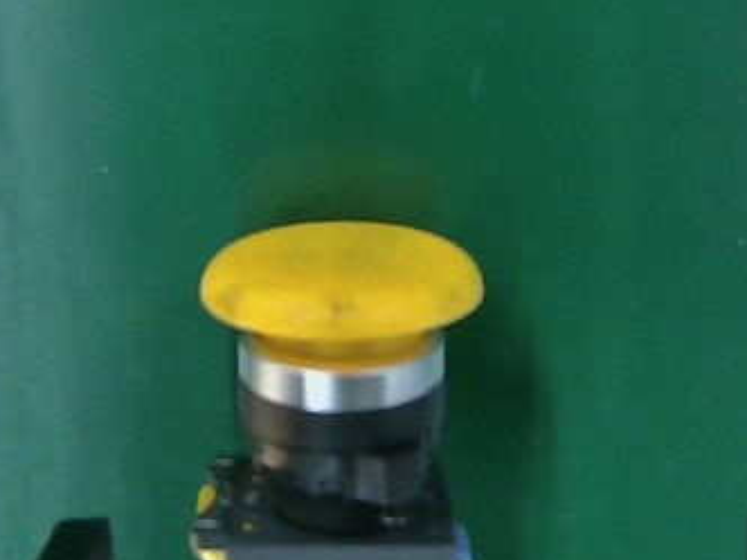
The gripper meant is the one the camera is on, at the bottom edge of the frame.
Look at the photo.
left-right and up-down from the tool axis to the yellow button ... Left: 0.6 inches; up: 1.6 inches
